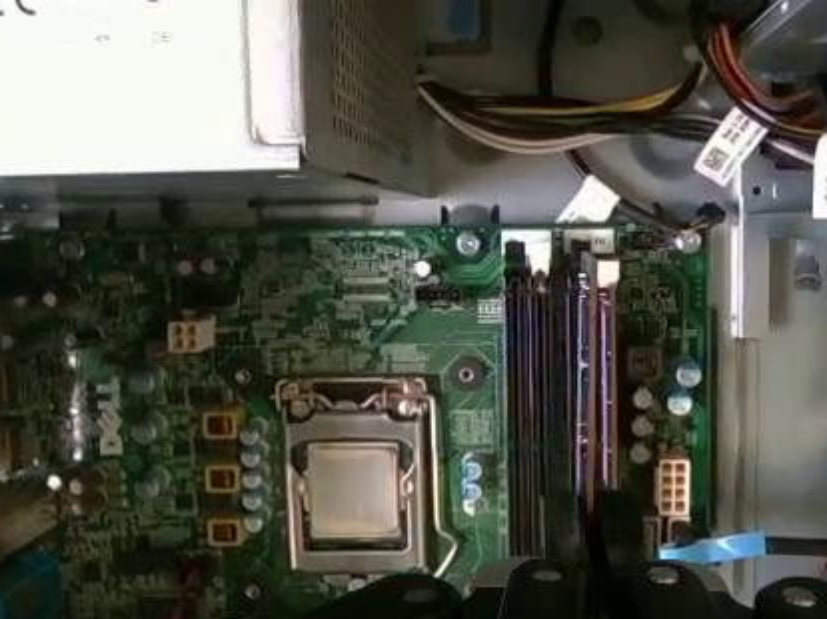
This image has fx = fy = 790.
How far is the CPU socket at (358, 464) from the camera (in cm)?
27.0
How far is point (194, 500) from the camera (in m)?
0.267
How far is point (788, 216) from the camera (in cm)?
23.5
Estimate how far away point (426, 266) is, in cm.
25.6
